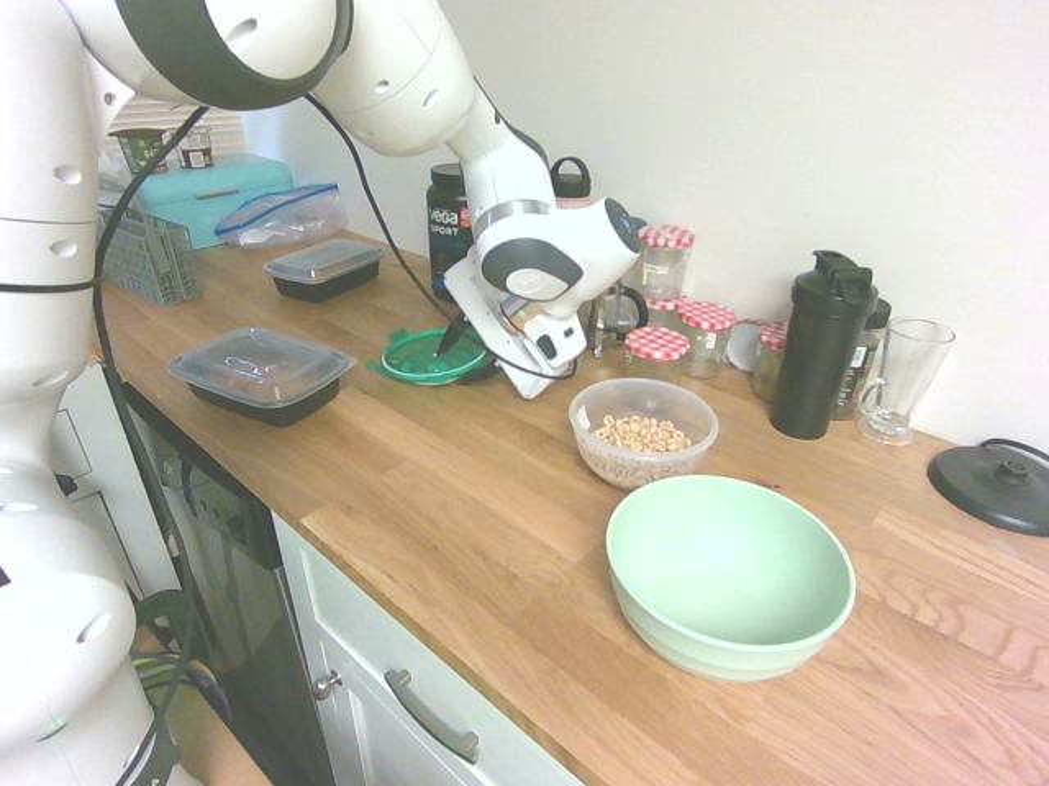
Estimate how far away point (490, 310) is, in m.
0.812
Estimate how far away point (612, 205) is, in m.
0.672
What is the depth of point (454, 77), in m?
0.451
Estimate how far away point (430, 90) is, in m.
0.440
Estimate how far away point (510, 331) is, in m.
0.809
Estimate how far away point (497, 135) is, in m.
0.644
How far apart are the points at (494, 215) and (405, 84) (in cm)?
22.2
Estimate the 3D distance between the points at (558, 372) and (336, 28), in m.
0.523
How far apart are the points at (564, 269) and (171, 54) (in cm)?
42.3
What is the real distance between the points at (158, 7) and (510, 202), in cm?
40.1
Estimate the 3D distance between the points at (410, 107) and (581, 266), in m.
0.277
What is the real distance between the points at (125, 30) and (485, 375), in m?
0.610
